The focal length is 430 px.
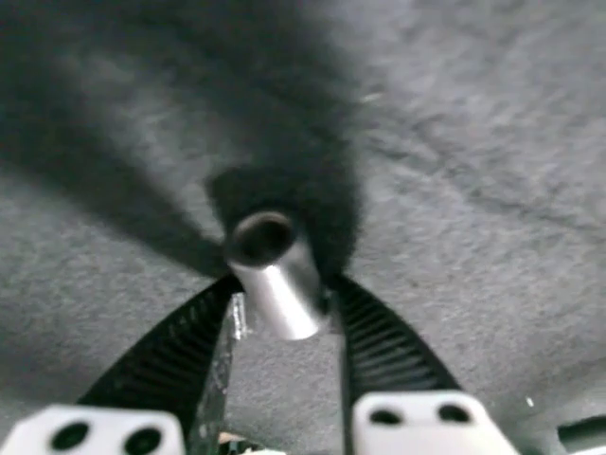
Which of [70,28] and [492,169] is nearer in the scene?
[70,28]

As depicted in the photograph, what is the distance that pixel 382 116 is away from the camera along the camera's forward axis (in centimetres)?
8.3

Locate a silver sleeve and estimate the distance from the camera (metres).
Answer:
(276, 280), 0.098 metres

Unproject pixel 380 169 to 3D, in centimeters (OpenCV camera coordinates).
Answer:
(1.9, -1.2, 9.3)

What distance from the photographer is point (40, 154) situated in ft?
0.292

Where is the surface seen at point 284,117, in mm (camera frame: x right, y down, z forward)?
(-2, -20, 82)

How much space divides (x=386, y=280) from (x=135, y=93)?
0.085 m

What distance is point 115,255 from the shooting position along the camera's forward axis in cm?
11.6

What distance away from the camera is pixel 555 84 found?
0.077 meters

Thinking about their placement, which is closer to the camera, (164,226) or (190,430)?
(190,430)

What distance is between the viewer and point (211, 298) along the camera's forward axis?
11.0 cm

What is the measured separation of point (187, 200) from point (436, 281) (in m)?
0.076

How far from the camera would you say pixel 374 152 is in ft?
0.294

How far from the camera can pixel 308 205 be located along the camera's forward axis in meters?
0.102

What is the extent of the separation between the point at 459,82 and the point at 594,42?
22 mm

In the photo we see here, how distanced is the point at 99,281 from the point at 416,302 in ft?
0.318

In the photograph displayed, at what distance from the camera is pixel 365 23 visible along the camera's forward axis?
69 mm

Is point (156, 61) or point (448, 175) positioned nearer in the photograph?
point (156, 61)
